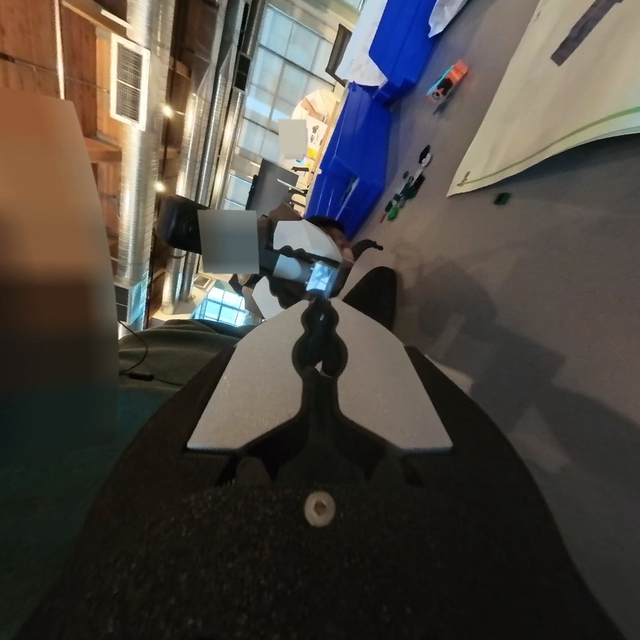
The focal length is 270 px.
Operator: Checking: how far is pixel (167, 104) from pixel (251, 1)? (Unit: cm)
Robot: 279 cm
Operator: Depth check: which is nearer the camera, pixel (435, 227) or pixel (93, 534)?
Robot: pixel (93, 534)
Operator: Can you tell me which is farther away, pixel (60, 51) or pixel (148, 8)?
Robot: pixel (148, 8)
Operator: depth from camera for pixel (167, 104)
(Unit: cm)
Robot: 404 cm
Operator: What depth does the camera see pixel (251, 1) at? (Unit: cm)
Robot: 482 cm
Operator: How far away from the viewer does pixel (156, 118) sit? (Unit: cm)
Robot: 302 cm
